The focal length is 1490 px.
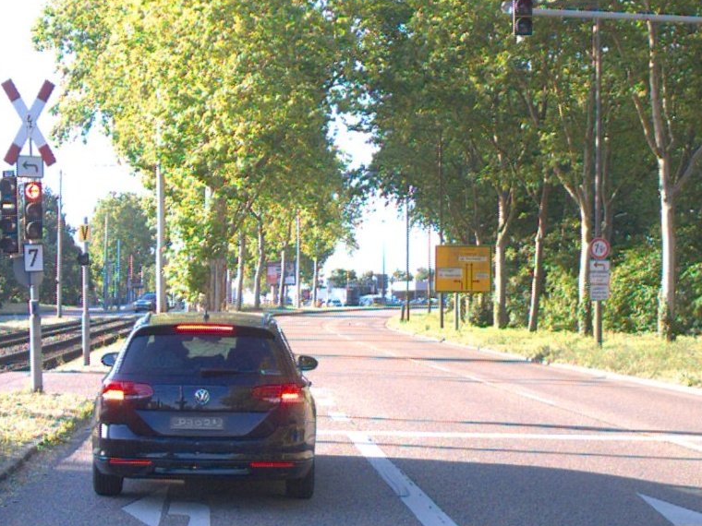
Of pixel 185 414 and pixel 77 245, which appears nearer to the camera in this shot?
pixel 185 414

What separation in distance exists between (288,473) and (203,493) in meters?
0.87

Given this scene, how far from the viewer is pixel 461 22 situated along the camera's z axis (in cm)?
5353

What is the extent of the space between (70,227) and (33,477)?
70.8ft

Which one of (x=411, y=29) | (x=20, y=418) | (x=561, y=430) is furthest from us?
(x=411, y=29)

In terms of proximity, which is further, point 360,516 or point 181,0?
point 181,0

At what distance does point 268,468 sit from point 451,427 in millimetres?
8291

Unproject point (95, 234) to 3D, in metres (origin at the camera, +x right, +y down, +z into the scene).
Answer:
(-5.88, -0.62, 33.98)

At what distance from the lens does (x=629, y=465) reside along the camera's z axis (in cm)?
1519

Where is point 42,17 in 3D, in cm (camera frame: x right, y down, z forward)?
(-1404, -1066, 6729)

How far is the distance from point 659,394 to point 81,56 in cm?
3578

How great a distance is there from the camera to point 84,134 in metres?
68.5

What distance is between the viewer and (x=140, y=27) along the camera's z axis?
5315 cm

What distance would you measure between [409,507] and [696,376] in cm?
1988

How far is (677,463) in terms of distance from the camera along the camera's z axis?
50.7ft

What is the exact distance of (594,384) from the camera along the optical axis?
31.4m

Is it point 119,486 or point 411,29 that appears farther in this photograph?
point 411,29

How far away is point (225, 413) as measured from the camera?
11.2 metres

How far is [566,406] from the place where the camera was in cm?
2393

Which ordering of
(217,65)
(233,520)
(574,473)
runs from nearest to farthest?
(233,520)
(574,473)
(217,65)

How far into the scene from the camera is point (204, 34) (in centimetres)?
4410

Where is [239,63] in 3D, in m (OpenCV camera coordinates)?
(-3.05, -5.20, 40.82)

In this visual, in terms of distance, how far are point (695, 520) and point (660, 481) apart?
258 centimetres
